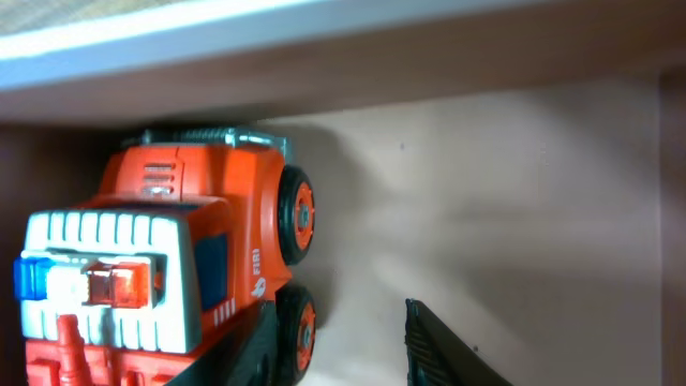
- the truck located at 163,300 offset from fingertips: Left by 39 mm, then up by 17 mm, then back by 12 mm
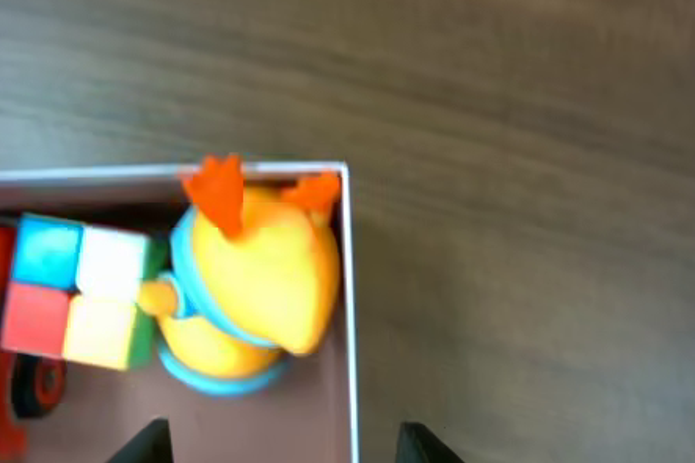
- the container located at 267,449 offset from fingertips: Left by 10 mm, then down by 103 mm, then forward by 101 mm
